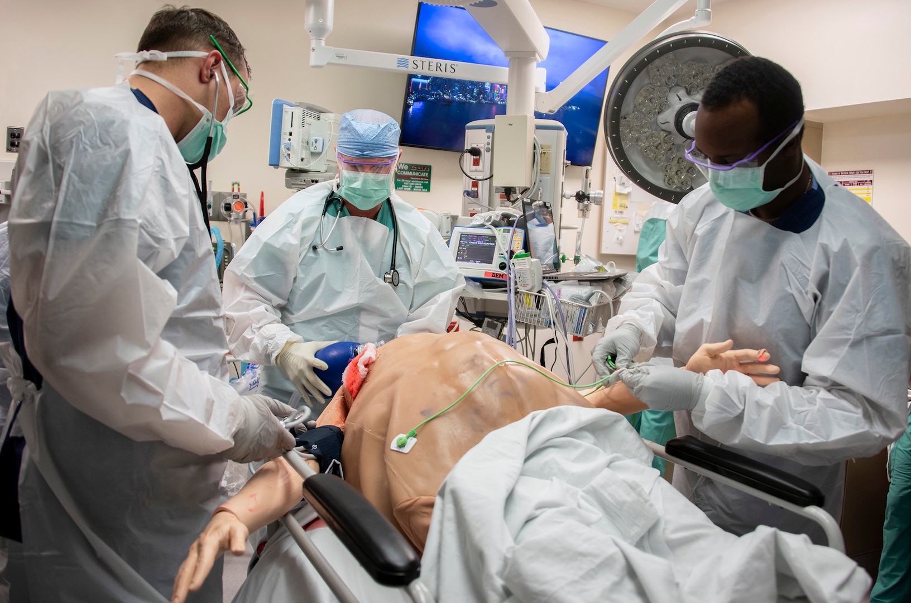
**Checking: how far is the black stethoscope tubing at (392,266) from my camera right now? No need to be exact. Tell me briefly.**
Estimated at 1.7 meters.

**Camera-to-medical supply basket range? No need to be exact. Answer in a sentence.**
It's roughly 2.1 meters from the lens.

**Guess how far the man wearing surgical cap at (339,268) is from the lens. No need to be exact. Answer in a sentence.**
It's 1.7 meters away.

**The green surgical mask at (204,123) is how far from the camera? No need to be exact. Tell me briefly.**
Somewhere near 1.2 meters.

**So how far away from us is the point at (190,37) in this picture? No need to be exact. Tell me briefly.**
Maybe 1.2 meters.

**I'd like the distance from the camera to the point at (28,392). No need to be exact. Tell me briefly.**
About 1.1 meters.

